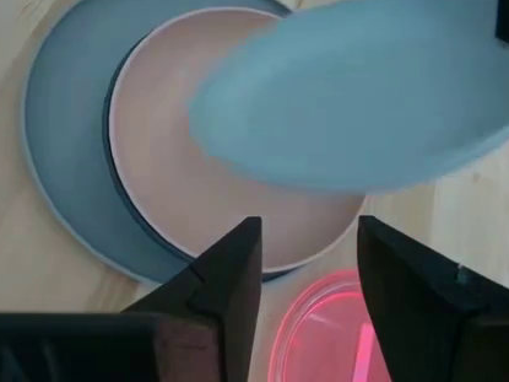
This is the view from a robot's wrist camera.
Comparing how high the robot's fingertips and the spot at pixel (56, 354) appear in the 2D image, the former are higher.
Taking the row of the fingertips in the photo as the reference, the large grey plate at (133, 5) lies above it.
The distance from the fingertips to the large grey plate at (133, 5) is 11.3 inches.
